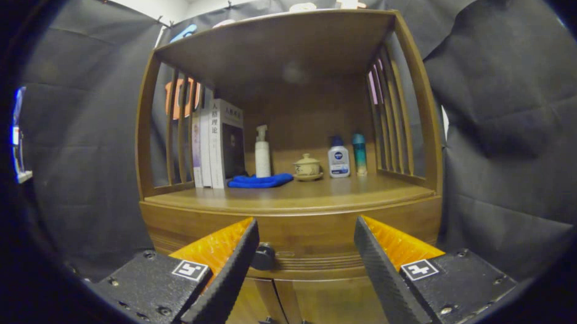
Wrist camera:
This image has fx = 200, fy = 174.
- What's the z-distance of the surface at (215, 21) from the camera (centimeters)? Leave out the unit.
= 100.8
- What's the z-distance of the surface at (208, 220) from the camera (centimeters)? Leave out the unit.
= 28.6
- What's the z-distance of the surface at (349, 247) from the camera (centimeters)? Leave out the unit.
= 24.7
